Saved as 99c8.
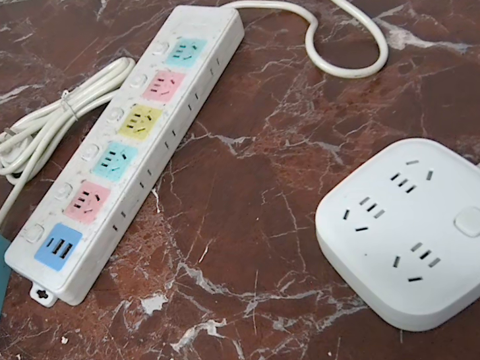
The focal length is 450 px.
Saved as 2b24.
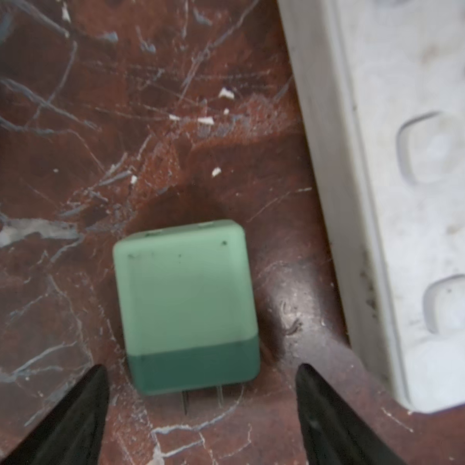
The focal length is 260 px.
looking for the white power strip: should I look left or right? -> right
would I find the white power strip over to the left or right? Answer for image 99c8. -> left
